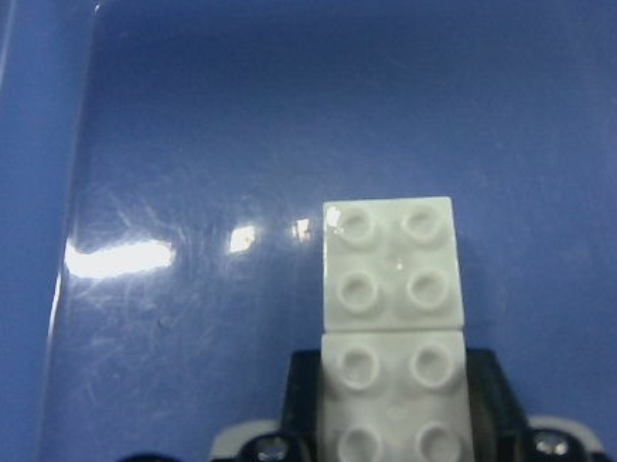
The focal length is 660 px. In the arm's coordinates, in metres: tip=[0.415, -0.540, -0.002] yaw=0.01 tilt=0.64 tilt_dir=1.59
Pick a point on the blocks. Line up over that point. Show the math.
Blocks: at (391, 352)
Where the gripper would land: (392, 391)
Offset right in the picture ≈ -0.001 m
Offset up in the picture ≈ 0.005 m
Picture right, in the arm's axes = (cos(yaw), sin(yaw)) = (cos(0.01), sin(0.01)) = (1.000, 0.010)
Picture up, in the arm's axes = (-sin(yaw), cos(yaw)) = (-0.010, 1.000)
Move = offset right × picture right + offset up × picture up = -0.001 × (1.000, 0.010) + 0.005 × (-0.010, 1.000) = (-0.001, 0.005) m
Target = tip + move = (0.415, -0.540) + (-0.001, 0.005) = (0.414, -0.535) m
Distance to move = √((-0.001)² + 0.005²) = 0.005 m
Lined up already (within 0.02 m)? 0.005 < 0.02, so yes
